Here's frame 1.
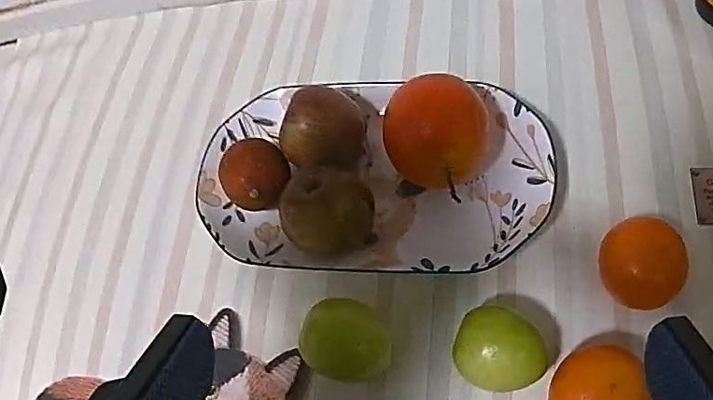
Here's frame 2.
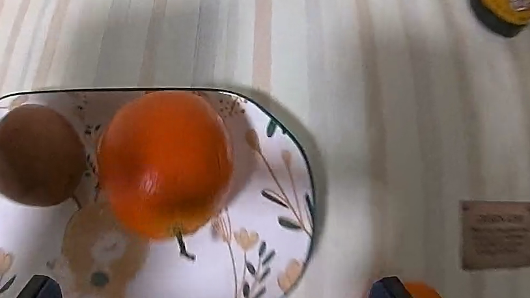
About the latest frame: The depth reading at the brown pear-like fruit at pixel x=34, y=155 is 219 mm.
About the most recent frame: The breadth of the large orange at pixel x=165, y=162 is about 71 mm.
